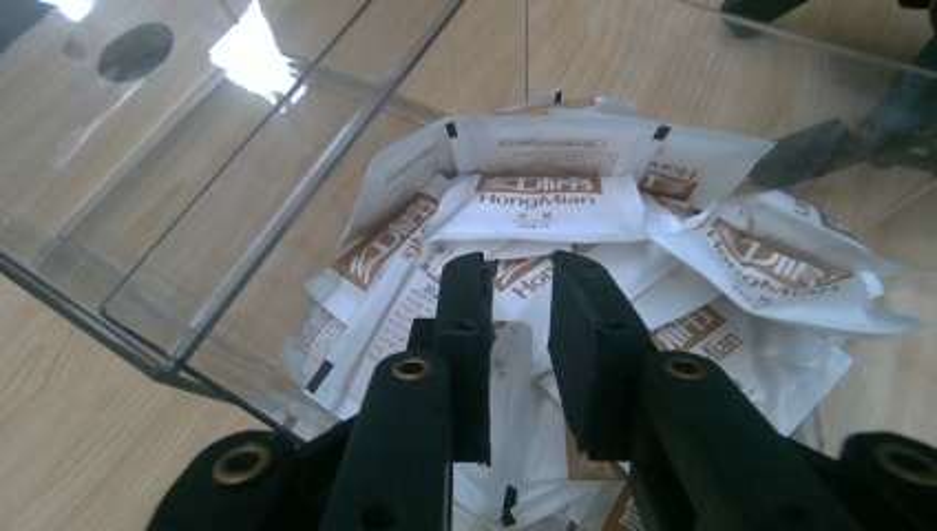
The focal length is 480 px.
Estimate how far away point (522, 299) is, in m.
0.141
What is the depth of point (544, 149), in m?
0.162
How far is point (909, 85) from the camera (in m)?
0.165
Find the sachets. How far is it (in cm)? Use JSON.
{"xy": [553, 200], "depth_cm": 15.8}
